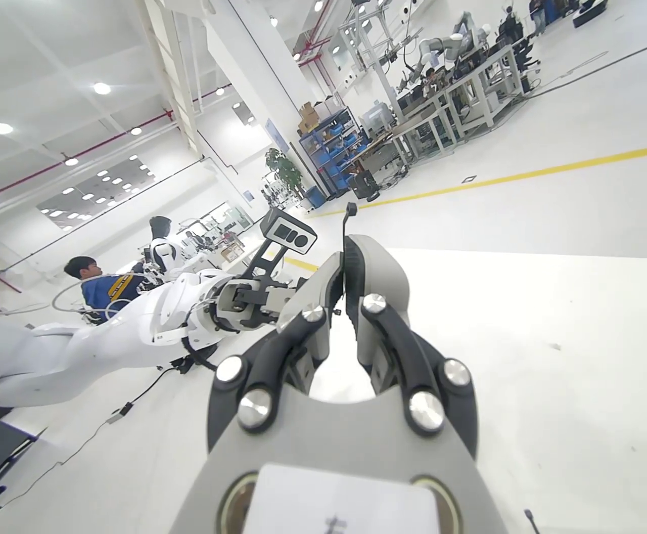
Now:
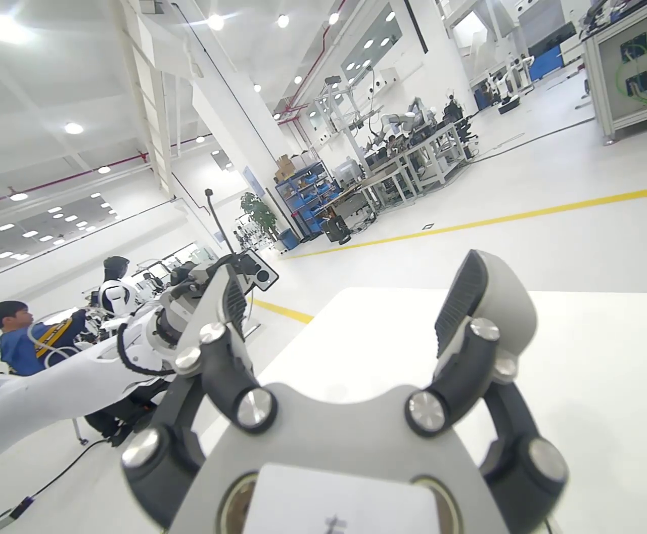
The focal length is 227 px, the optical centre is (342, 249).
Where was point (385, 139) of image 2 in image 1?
[422, 74]
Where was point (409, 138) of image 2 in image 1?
[453, 70]
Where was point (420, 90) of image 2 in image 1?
[470, 2]
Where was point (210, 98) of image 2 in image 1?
[224, 40]
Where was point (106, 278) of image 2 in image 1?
[154, 236]
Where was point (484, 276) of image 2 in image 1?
moved
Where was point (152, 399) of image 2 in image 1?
hidden
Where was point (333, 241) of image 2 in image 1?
[361, 198]
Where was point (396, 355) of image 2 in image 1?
[446, 322]
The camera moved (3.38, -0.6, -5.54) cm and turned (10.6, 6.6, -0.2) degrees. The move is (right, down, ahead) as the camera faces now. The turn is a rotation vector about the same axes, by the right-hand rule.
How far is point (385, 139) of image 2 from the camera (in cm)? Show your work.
Match in image 1: (422, 74)
Lens distortion: small
Without the rotation = (422, 74) rotated by (-10.6, -6.6, 0.2) degrees = (387, 137)
Parallax in x = 387 − 385 = 2 px, too small to triangulate
Depth ≈ 396.3 cm
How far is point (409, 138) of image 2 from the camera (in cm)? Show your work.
Match in image 1: (453, 70)
Lens distortion: small
Without the rotation = (453, 70) rotated by (-10.6, -6.6, 0.2) degrees = (412, 136)
Parallax in x = 412 − 409 = 3 px, too small to triangulate
Depth ≈ 366.5 cm
